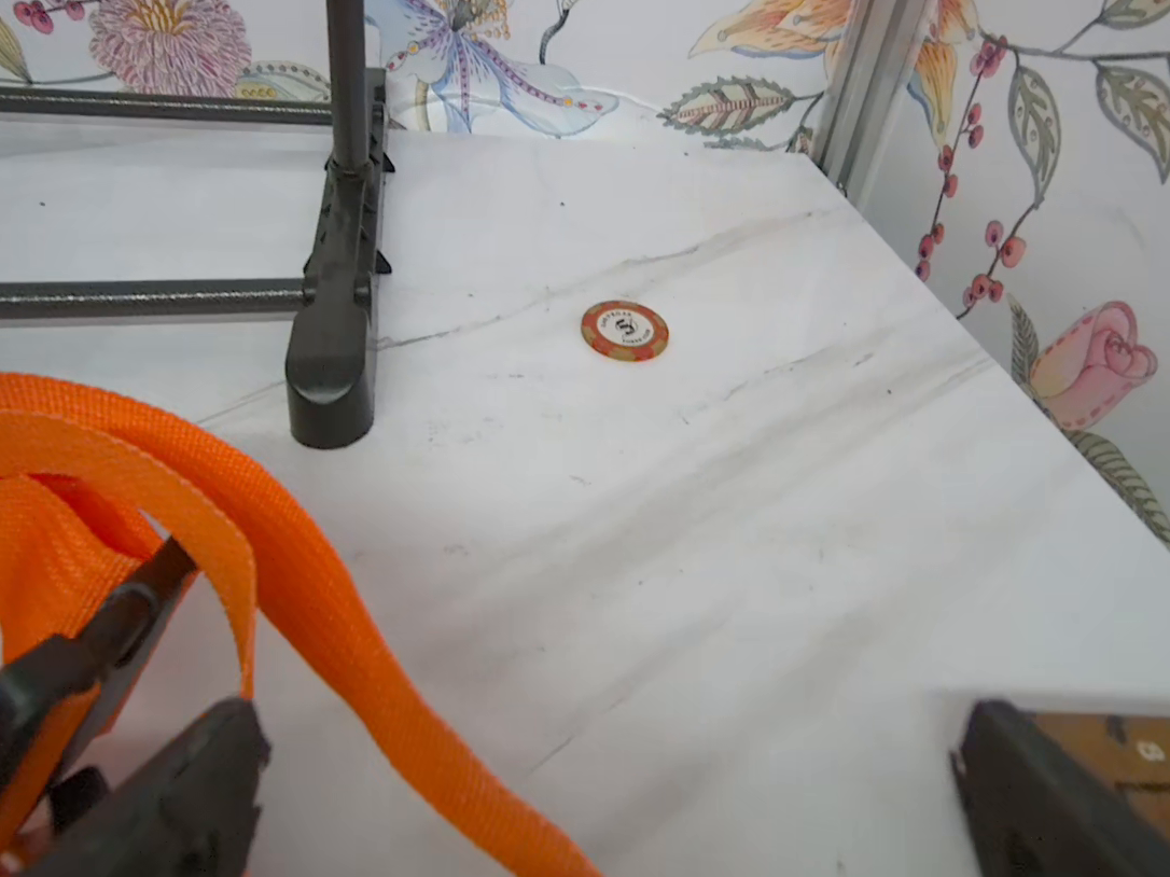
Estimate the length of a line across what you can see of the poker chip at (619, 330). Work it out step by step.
Real size ≈ 4.0 cm
Endpoints: (581, 330), (668, 330)
Size in pixels = 668 - 581 = 87 px
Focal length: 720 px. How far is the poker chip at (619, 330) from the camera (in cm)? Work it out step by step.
Distance = focal length · real size / size in pixels = 720 · 4.0 / 87 = 33.1 cm
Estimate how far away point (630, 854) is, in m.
0.166
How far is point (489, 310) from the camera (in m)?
0.323
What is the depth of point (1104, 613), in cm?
23.9
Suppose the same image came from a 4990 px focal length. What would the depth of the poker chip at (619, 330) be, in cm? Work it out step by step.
Distance = focal length · real size / size in pixels = 4990 · 4.0 / 87 = 229.4 cm
